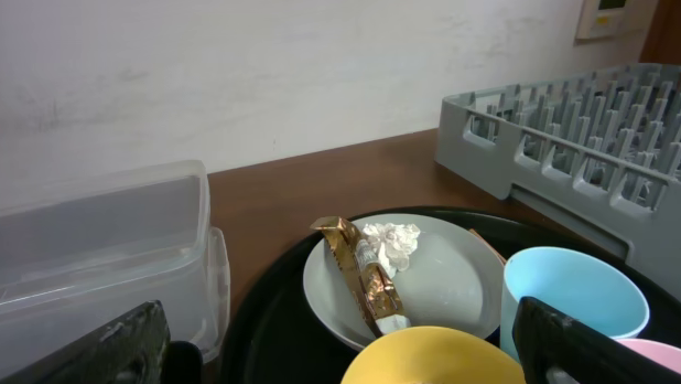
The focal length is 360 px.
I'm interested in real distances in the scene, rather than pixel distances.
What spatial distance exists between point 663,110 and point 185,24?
80.9 cm

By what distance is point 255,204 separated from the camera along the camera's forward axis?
50.9cm

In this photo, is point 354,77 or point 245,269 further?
point 354,77

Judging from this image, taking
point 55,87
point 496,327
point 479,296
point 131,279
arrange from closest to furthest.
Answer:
point 131,279, point 496,327, point 479,296, point 55,87

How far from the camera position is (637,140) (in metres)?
0.615

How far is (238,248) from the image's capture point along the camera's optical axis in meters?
0.420

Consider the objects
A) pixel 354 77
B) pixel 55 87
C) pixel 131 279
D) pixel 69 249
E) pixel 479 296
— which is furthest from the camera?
pixel 354 77

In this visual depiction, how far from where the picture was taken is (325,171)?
0.587 m

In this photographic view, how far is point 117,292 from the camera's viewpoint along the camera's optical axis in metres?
0.229

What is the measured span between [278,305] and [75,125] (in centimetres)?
41.7

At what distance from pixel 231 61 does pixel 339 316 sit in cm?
42.1

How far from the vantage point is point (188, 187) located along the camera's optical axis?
37.6 cm

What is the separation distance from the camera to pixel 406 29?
0.629 m

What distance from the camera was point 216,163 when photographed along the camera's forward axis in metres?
0.605

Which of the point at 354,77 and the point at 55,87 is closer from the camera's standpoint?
the point at 55,87

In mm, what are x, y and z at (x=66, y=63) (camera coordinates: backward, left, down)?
(-476, 366, -171)

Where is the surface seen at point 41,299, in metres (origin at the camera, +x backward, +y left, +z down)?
(-0.214, 0.180, 0.065)

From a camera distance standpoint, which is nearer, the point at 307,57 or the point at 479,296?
the point at 479,296

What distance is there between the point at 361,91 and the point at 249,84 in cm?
19.9

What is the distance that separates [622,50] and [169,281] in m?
1.072

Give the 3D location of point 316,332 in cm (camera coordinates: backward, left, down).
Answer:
(-30.3, 2.0, 11.9)

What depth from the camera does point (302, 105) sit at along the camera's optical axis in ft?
2.024

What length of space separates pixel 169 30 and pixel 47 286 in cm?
35.7
